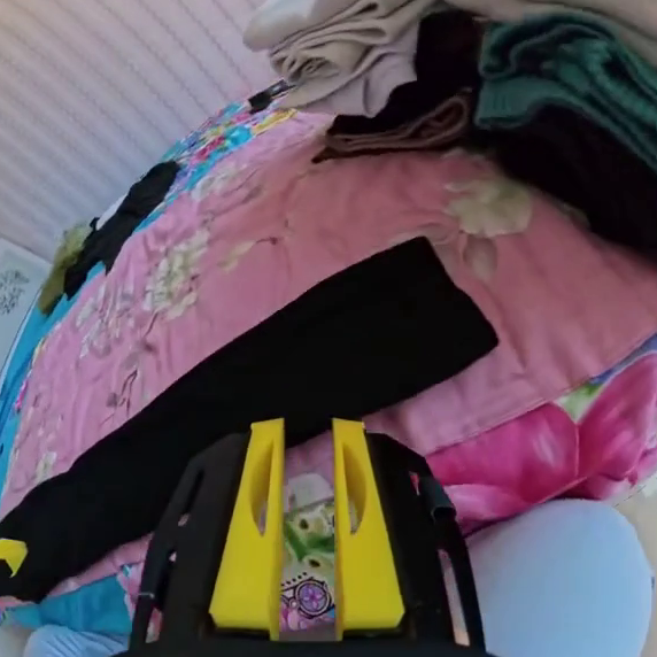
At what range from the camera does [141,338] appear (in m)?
0.462

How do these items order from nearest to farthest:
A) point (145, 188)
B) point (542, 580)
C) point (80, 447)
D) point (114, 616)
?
point (542, 580) → point (114, 616) → point (80, 447) → point (145, 188)

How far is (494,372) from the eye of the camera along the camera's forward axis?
0.673 ft

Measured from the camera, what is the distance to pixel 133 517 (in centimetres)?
26.4

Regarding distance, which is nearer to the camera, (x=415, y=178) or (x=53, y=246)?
(x=415, y=178)

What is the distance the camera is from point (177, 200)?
2.605 feet

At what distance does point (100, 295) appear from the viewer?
716 mm

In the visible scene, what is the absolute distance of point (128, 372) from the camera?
16.91 inches

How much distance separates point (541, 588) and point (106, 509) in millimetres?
435

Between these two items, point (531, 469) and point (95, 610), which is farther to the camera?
point (95, 610)

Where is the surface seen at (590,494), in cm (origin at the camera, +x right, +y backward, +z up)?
(17.2, -14.8, -9.0)

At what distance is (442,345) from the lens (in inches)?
8.61

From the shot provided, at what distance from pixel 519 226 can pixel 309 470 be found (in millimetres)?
271

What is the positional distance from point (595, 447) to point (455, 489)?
0.330ft

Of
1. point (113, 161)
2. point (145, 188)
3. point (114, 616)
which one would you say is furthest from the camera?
point (113, 161)

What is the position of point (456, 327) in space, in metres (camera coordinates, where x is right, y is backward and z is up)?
(0.090, -0.222, 0.004)

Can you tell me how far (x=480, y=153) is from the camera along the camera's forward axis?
34.1 centimetres

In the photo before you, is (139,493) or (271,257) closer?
(139,493)

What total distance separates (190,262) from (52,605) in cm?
65.9

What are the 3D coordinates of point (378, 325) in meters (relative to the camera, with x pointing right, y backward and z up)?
(0.038, -0.247, 0.003)

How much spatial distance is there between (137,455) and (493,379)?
0.360 m

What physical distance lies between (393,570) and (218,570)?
4.0 cm

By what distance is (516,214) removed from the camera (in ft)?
0.871
